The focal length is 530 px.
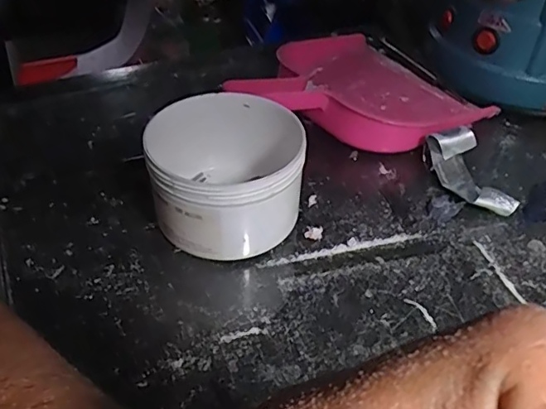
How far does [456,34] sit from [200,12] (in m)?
0.43

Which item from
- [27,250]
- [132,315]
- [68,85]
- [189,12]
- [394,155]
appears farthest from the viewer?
[189,12]

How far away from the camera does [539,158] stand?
1.289 feet

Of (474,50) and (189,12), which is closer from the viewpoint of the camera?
(474,50)

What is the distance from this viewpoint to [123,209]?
34.1 cm

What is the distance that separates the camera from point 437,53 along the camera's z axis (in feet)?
1.55

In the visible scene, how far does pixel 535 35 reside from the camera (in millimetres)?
399

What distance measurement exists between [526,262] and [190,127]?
0.717 ft

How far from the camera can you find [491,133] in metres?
0.42

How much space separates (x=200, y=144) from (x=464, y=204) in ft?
0.57

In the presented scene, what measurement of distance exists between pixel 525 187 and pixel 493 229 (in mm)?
56

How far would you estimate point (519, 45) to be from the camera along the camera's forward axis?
0.41 m

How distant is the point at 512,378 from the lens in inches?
2.81

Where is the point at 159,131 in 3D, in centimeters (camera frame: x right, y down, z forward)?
(-6.7, -4.3, 31.2)

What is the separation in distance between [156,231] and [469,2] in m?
0.31

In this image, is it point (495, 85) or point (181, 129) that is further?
point (495, 85)

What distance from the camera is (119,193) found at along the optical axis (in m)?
0.35

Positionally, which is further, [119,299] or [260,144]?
[260,144]

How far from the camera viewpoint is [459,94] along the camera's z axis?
45.0 centimetres

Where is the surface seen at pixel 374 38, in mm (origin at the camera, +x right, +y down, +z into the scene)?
(99, -163, 520)

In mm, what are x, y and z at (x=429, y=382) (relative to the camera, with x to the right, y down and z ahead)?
(23, 26, 77)

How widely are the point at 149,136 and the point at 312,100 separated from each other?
135 millimetres

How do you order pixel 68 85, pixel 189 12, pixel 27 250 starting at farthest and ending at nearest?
1. pixel 189 12
2. pixel 68 85
3. pixel 27 250
